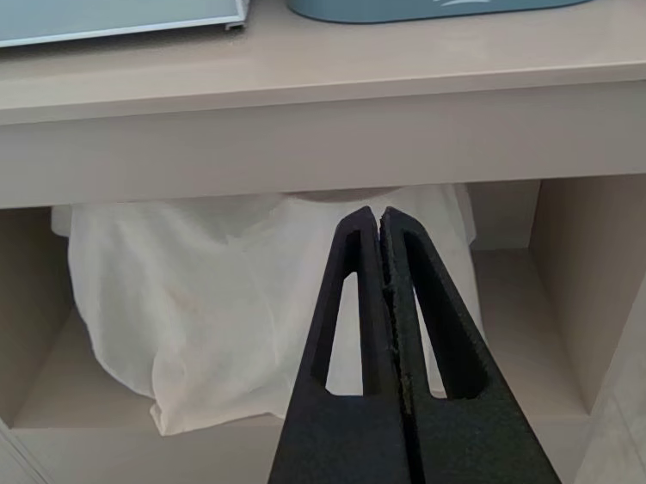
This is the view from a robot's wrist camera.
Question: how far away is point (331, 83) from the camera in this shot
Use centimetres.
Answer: 43.2 centimetres

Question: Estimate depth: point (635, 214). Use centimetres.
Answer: 58.5 centimetres

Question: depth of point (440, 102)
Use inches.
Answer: 17.4 inches

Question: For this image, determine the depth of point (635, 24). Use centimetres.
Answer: 46.3 centimetres

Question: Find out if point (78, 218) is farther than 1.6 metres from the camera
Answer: no

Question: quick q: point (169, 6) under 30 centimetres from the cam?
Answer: no

